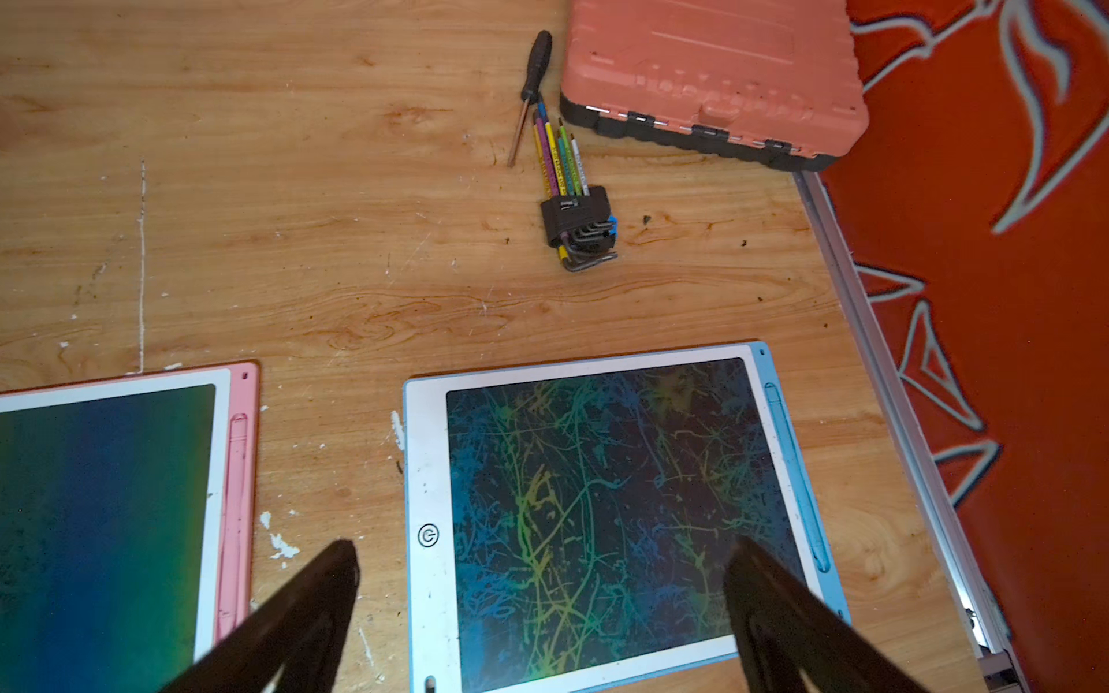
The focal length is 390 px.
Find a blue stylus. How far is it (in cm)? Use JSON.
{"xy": [793, 464], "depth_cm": 28.7}
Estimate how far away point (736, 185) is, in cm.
36.5
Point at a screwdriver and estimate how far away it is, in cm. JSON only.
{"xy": [528, 91], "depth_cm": 35.3}
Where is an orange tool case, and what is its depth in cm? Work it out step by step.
Position in the image: (713, 72)
Edge pixels: (561, 86), (862, 86)
Size in the image = 862 - 561 = 301 px
True size: about 26.6 cm
Distance = focal length * true size / size in the image = 390 * 26.6 / 301 = 34.5 cm
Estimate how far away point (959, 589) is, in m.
0.300
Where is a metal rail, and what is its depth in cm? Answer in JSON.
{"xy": [889, 390], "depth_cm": 33.7}
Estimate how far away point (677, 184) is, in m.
0.358
